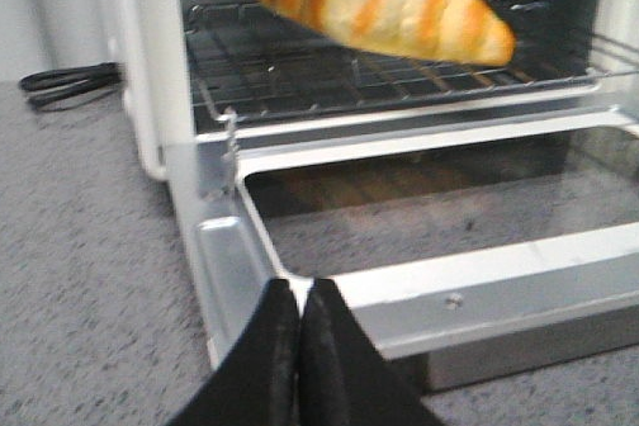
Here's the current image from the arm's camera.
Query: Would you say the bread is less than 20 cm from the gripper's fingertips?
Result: Nope
